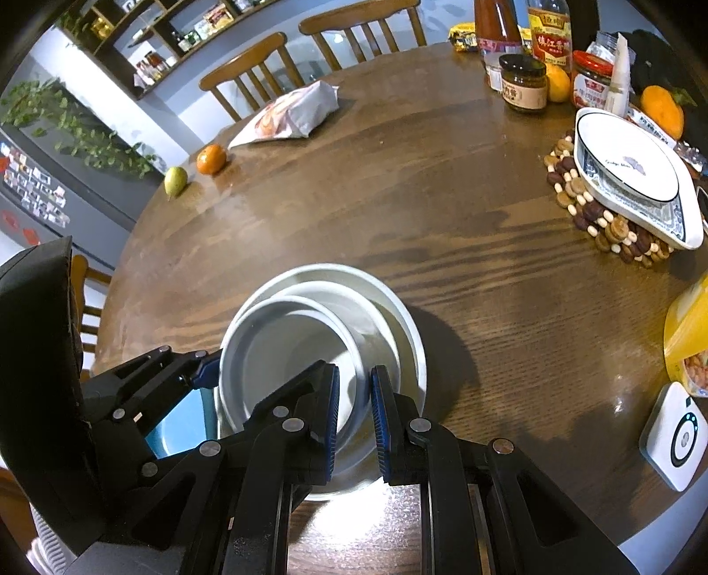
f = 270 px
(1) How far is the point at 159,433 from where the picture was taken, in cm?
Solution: 23.6cm.
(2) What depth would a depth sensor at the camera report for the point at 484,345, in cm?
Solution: 16.8cm.
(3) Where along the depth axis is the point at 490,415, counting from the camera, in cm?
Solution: 15.0cm.
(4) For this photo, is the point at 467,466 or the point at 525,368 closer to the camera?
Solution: The point at 467,466.
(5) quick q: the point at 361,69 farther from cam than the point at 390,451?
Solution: Yes.
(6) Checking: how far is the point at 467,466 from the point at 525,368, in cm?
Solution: 11.9cm.
